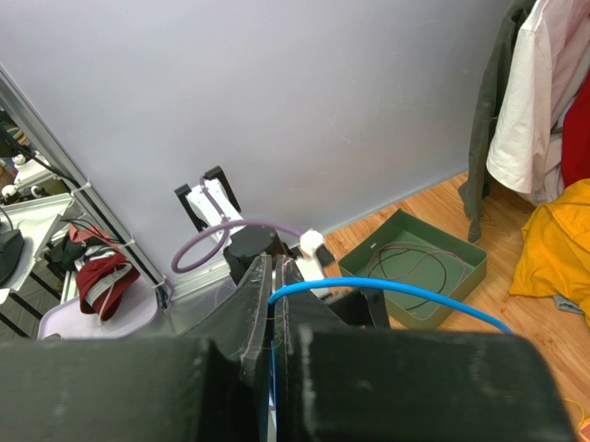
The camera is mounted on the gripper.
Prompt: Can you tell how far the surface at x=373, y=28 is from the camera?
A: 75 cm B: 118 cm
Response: A

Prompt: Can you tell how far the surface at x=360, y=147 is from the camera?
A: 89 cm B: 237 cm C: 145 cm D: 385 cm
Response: A

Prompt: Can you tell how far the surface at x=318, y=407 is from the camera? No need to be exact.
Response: 3 cm

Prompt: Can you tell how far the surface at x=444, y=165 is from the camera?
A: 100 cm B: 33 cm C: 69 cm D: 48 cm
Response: A

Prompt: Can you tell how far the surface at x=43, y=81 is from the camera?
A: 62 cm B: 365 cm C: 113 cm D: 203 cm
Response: A

